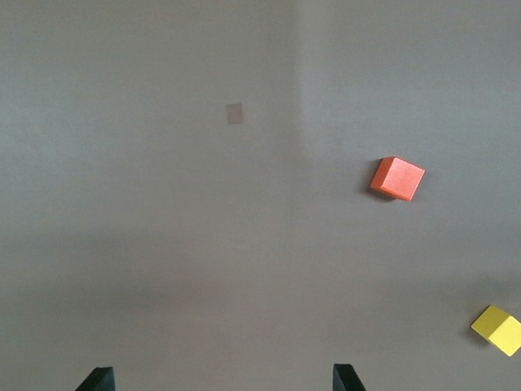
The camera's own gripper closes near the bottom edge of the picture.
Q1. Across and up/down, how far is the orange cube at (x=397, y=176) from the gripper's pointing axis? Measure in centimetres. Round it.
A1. right: 22 centimetres, up: 11 centimetres

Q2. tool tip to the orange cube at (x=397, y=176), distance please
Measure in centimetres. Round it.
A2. around 44 centimetres

